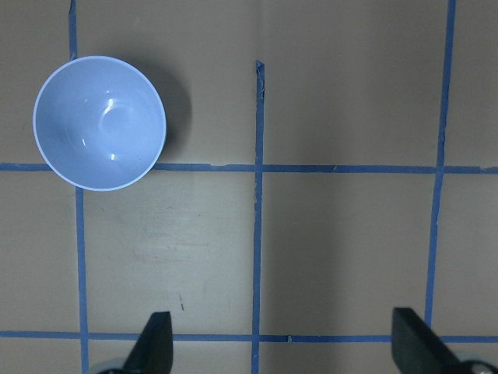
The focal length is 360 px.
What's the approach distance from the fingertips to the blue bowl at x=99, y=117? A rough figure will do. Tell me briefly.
309 mm along the approach axis.
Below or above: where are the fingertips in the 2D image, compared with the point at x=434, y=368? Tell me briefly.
The fingertips appear above the point at x=434, y=368 in the 2D image.
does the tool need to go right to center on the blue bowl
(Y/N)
N.
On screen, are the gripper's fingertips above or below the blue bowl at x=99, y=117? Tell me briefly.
The gripper's fingertips appear below the blue bowl at x=99, y=117 in the picture.
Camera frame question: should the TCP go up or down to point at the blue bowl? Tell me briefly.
The answer is up.
